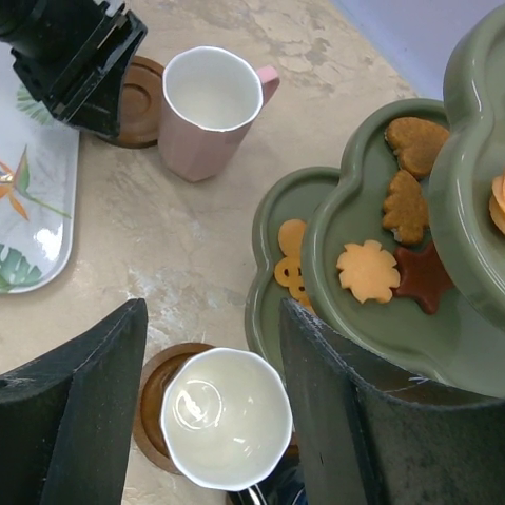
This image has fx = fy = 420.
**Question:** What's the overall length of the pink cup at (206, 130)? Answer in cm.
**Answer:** 11.7 centimetres

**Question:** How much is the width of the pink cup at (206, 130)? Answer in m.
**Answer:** 0.078 metres

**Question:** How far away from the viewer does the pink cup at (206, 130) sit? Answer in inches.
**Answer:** 12.9 inches

